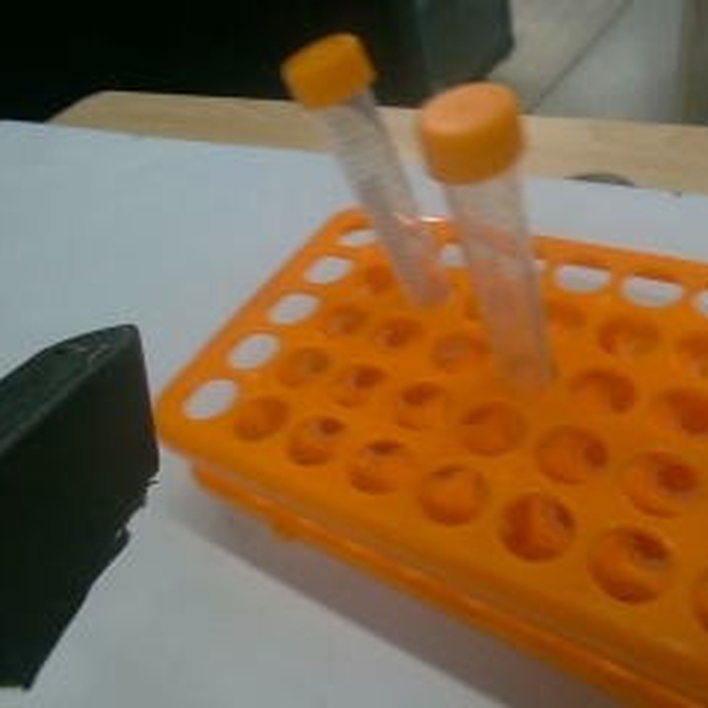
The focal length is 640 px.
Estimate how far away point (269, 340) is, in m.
0.230
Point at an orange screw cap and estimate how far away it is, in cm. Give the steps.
Pixel: (328, 72)
Edges: (289, 91), (363, 54)
Size in pixels = √((363 - 289)² + (91 - 54)²) = 83 px
Physical size ≈ 2.1 cm
Distance = focal length · physical size / size in pixels = 640 · 2.1 / 83 = 16.2 cm
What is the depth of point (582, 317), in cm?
19.8
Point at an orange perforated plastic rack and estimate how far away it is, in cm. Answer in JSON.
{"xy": [567, 508], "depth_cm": 15.4}
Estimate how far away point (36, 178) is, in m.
0.482
